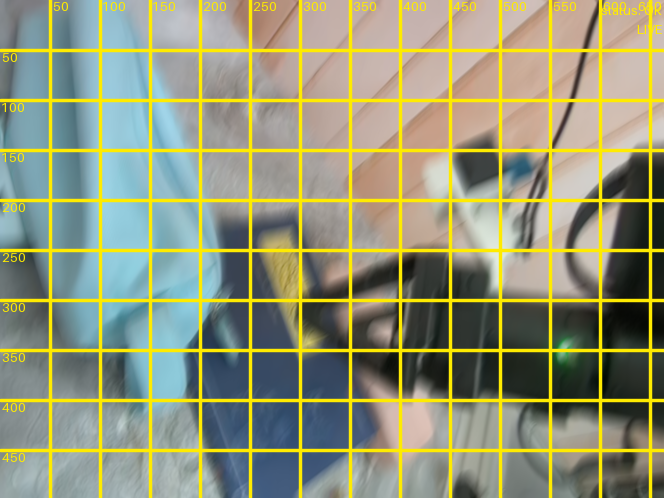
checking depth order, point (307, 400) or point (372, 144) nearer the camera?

point (307, 400)

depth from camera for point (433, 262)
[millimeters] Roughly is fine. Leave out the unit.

188

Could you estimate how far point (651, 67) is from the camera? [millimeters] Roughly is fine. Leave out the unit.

393

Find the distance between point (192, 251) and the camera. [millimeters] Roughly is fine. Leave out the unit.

213

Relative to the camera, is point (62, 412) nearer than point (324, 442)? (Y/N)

Y

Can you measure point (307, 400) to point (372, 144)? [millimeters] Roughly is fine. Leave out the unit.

340

